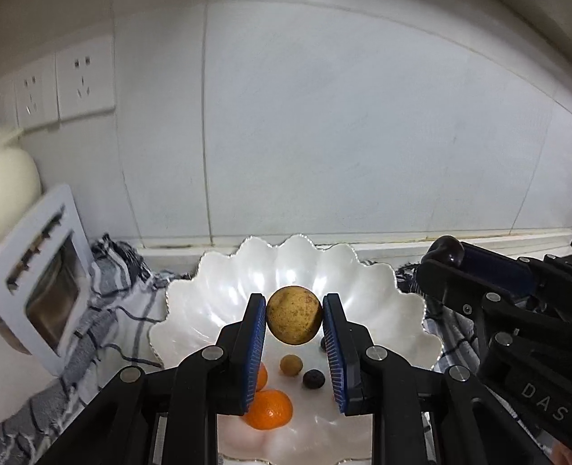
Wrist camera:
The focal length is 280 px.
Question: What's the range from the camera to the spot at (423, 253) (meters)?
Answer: The spot at (423, 253) sits about 0.418 meters away.

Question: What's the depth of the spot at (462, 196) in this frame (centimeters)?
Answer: Its depth is about 38.1 centimeters.

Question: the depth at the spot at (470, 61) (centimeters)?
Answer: 25.6 centimeters from the camera.

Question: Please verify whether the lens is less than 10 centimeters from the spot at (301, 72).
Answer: no

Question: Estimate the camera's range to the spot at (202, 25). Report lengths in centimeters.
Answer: Close to 21.7 centimeters.

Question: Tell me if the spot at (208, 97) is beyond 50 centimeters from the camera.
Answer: no

